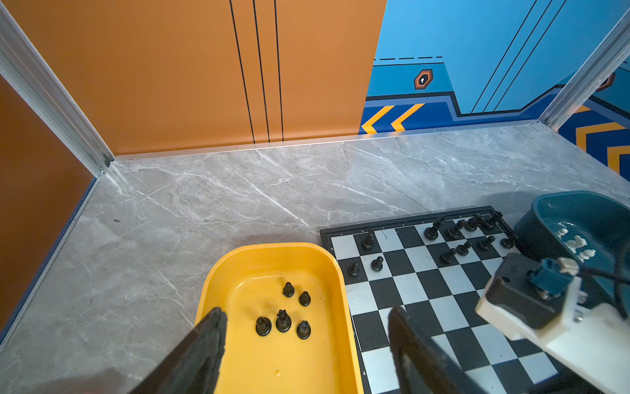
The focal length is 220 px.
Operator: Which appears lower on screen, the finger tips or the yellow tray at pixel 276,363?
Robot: The yellow tray at pixel 276,363.
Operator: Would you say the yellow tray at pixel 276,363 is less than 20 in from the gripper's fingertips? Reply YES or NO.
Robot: YES.
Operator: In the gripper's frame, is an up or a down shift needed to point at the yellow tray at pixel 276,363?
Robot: Down.
